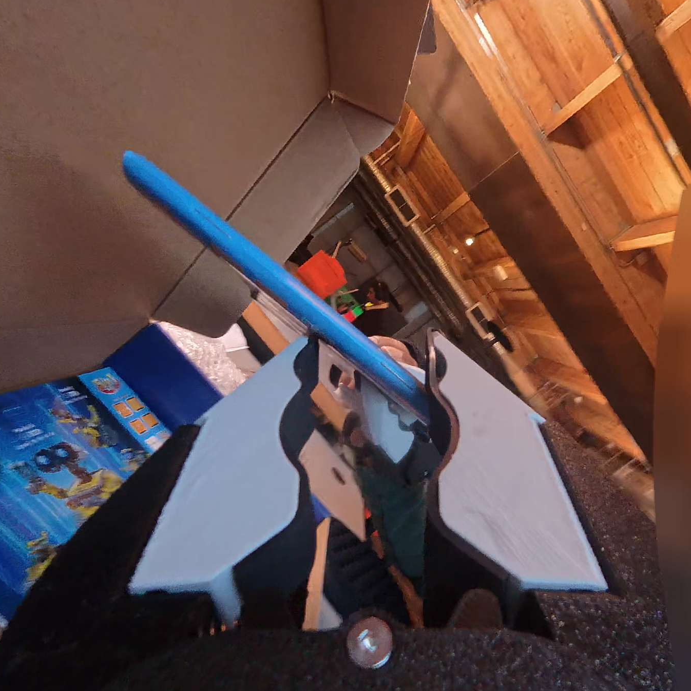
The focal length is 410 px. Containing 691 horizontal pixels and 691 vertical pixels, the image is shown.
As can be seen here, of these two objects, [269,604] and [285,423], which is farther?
[285,423]

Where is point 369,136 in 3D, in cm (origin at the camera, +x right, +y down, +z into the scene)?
(2.1, -15.3, 32.4)

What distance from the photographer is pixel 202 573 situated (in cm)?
6.3

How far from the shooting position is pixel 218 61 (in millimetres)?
199

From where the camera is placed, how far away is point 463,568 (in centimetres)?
6.6

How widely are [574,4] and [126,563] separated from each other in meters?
4.204

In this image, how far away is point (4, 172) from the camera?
15.0 cm

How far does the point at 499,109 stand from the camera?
12.332 ft

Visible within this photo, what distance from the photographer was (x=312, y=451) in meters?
0.637

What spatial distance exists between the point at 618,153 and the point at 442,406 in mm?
4375

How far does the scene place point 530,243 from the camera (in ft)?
13.935

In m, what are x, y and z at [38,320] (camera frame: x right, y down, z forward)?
(-0.151, -0.010, 0.223)

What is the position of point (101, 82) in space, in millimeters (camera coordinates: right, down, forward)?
(-81, -87, 157)

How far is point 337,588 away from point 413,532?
0.439 feet

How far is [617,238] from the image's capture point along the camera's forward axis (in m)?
3.769

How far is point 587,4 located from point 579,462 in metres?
3.357

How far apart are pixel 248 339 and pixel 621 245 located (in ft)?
13.225

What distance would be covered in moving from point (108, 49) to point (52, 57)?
0.020 meters

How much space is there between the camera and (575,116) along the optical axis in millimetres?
3668

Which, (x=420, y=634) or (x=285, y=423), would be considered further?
(x=285, y=423)
